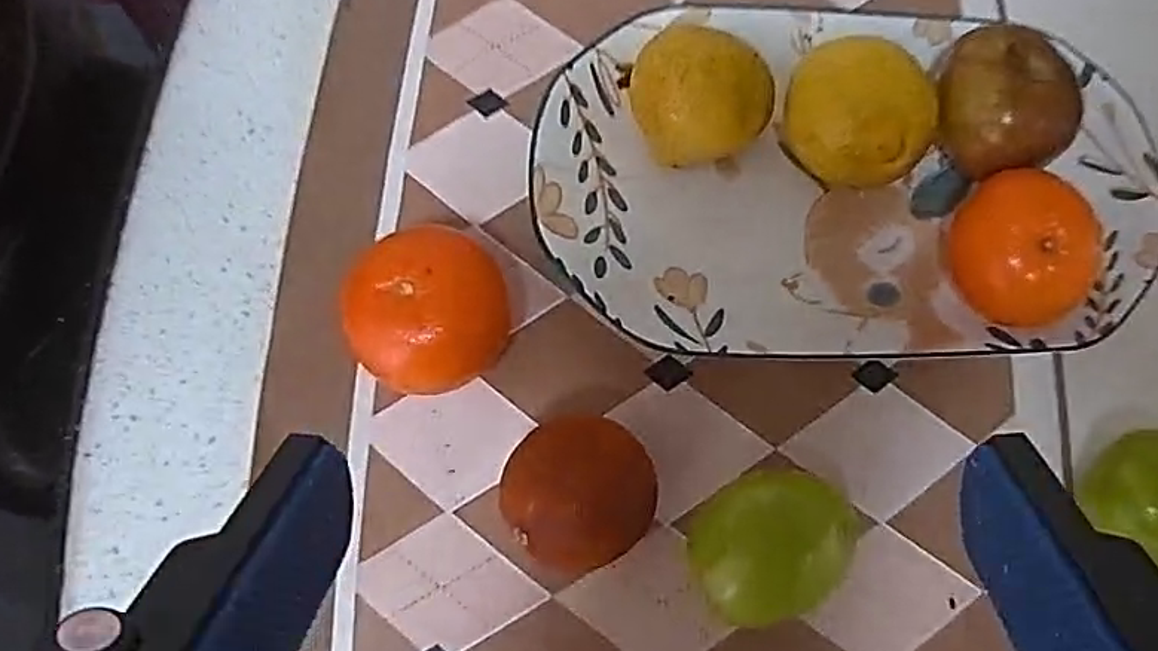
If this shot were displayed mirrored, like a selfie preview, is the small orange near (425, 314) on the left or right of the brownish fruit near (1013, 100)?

right

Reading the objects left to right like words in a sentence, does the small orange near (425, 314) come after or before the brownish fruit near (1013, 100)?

before

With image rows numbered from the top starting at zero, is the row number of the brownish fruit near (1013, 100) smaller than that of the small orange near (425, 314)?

yes

